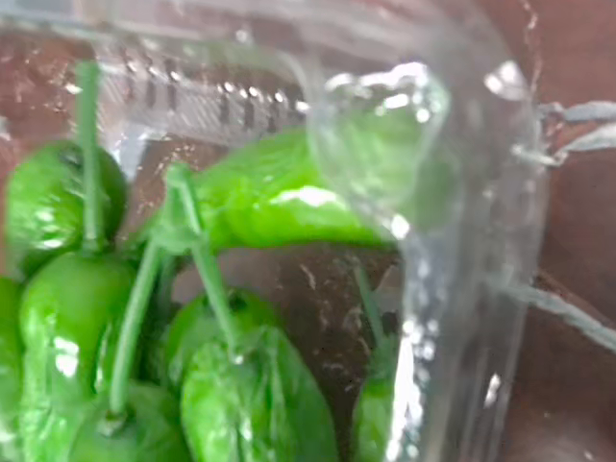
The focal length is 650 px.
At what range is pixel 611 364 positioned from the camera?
4.46 inches

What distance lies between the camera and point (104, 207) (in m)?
0.13

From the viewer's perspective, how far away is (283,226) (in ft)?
0.36

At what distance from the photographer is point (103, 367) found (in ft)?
0.38

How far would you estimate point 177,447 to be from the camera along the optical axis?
0.363 feet

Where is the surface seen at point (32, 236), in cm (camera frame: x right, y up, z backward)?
(-5.3, -0.1, -13.2)

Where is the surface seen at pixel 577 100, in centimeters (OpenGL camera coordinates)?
(5.1, 2.3, -11.8)

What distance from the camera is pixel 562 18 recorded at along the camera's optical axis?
11.9 cm

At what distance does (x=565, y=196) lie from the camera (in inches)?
4.68

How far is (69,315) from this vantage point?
0.381 ft

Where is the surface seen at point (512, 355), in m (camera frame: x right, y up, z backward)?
(0.041, -0.023, -0.125)

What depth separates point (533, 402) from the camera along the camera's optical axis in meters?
0.12
